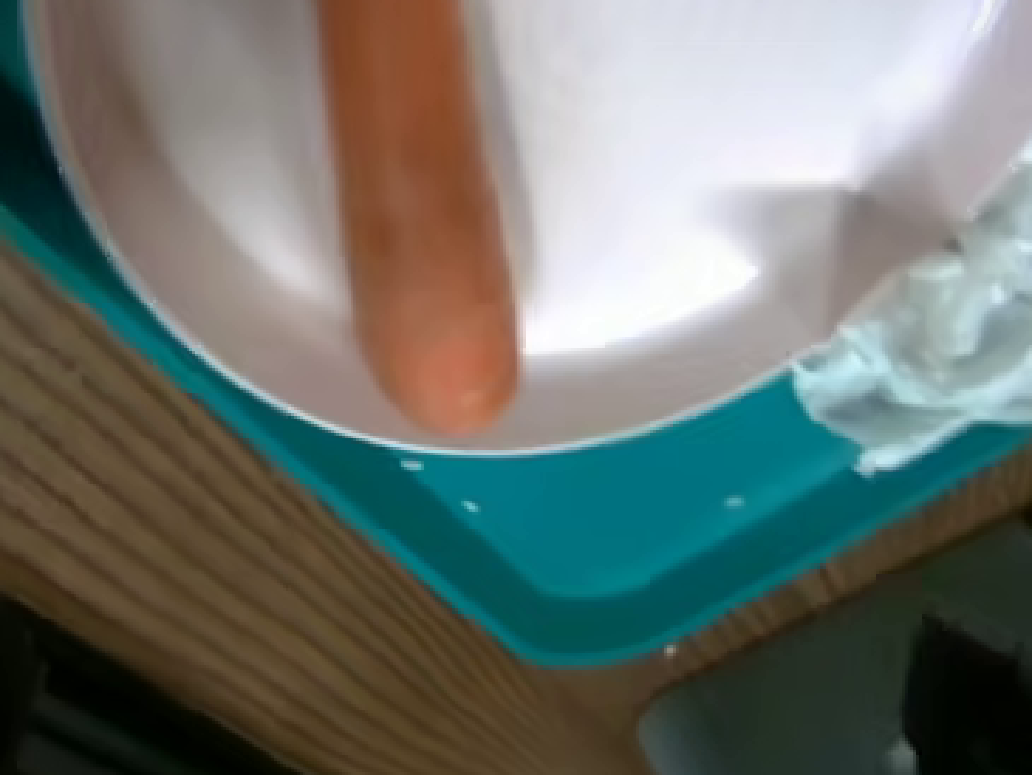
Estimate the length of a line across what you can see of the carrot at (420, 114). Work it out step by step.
Real size ≈ 2.2 cm
Edges: (332, 126), (475, 107)
Apparent size = √((475 - 332)² + (126 - 107)²) = 144 px
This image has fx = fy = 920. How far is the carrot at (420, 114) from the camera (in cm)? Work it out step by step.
Depth = focal length · real size / apparent size = 920 · 2.2 / 144 = 14.1 cm
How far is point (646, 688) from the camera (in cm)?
35.7
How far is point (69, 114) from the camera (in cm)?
12.7
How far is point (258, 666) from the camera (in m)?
0.27
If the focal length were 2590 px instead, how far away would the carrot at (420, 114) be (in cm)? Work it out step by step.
Depth = focal length · real size / apparent size = 2590 · 2.2 / 144 = 39.6 cm
